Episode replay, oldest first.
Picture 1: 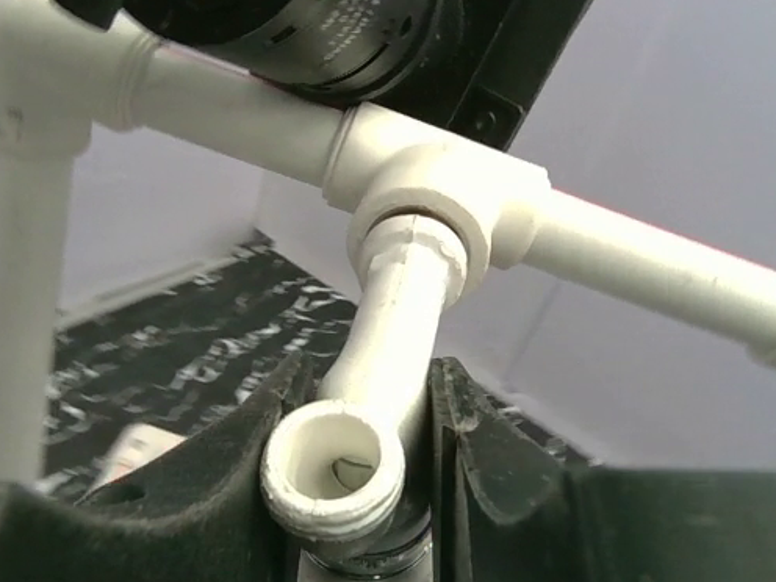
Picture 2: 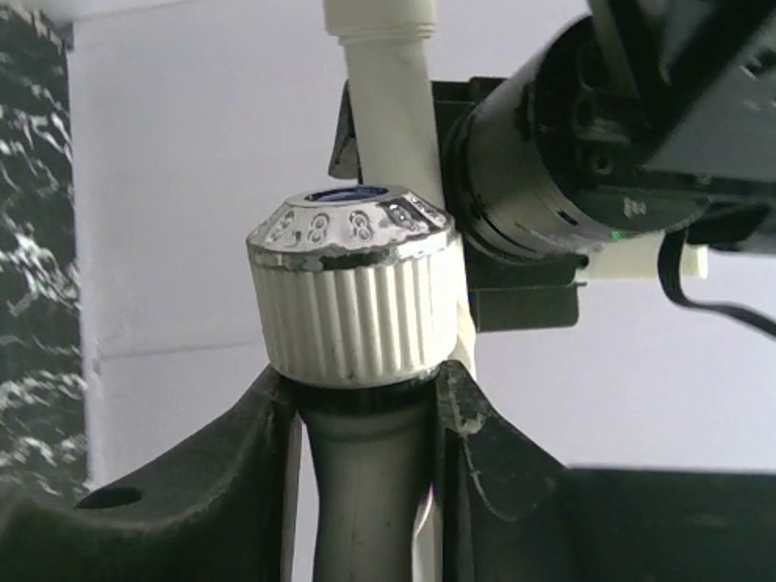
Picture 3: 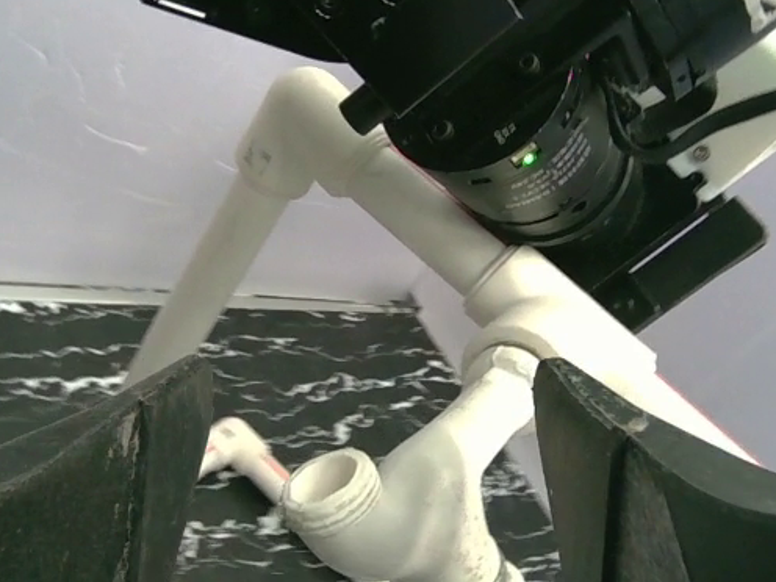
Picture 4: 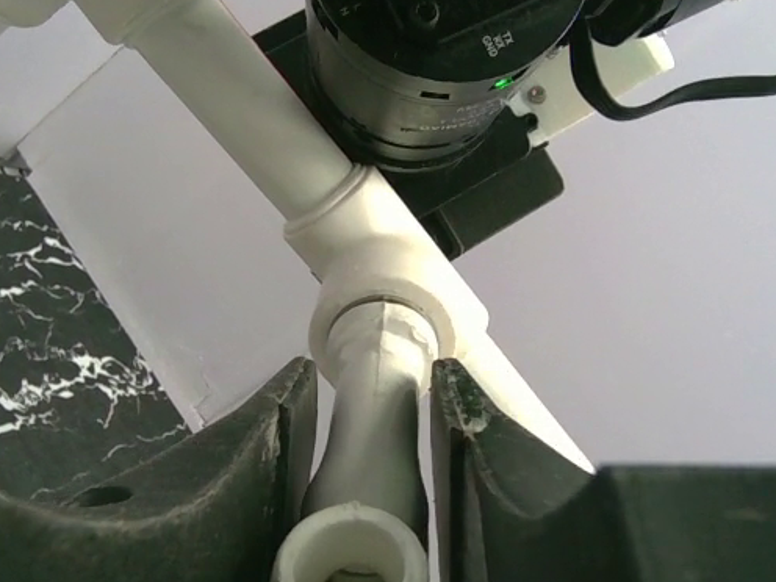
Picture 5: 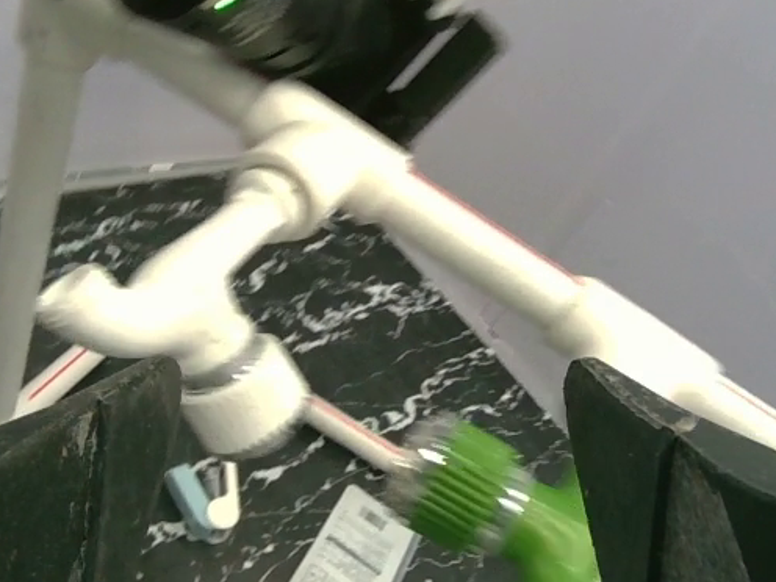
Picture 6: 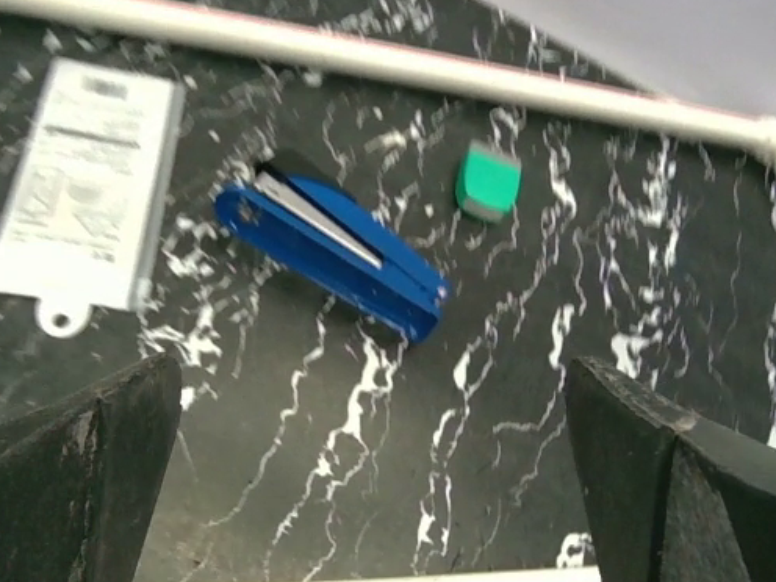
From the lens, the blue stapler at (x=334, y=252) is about 40.2 centimetres away.
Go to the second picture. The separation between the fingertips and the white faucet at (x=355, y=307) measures 4.2 centimetres.
